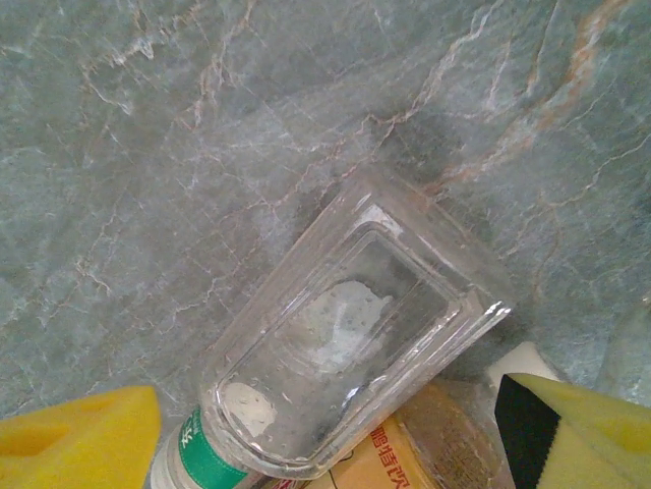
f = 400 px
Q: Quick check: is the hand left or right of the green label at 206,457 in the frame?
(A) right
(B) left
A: A
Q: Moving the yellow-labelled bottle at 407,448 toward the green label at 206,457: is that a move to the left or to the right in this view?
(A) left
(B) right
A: A
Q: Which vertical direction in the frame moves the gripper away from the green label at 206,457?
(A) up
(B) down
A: A
